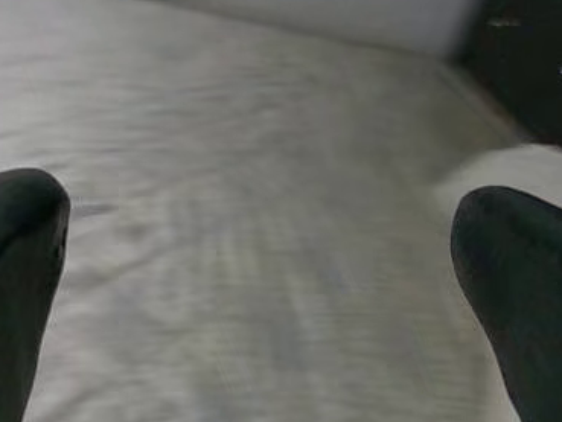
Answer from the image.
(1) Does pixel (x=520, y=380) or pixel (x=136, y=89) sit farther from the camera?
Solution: pixel (x=136, y=89)
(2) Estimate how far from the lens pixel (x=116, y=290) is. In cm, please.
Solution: around 61.1 cm
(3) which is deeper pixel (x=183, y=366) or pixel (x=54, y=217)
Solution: pixel (x=183, y=366)
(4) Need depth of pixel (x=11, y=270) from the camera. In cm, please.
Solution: around 7.4 cm
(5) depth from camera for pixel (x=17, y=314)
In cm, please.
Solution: around 7.8 cm
